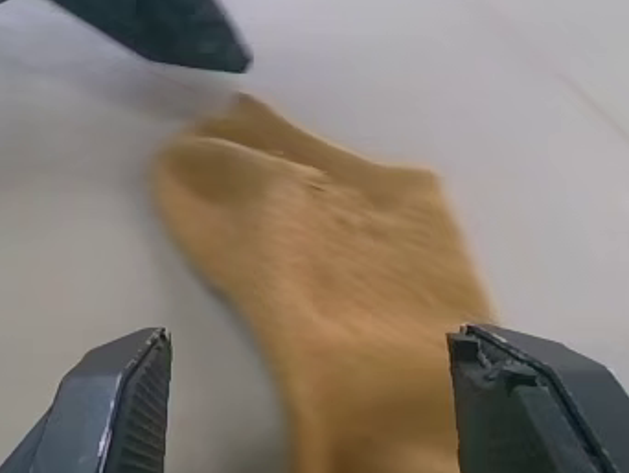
the depth at the spot at pixel (192, 173) (centimeters)? Digits only. -> 21
Tell me whether the spot at pixel (407, 243) is closer to the camera than the spot at pixel (188, 319). -> No.
Range to the spot at pixel (267, 380) (centimeters)? Digits only. -> 18
What distance separates the spot at pixel (124, 282) from the camera (centimeters)? Digits only. -> 19
What's the camera depth reading for the spot at pixel (315, 240) (centimeters)? Digits only. -> 20
How far into the scene is the spot at pixel (396, 230), counting from the camera (centimeters)? Digits only. -> 22
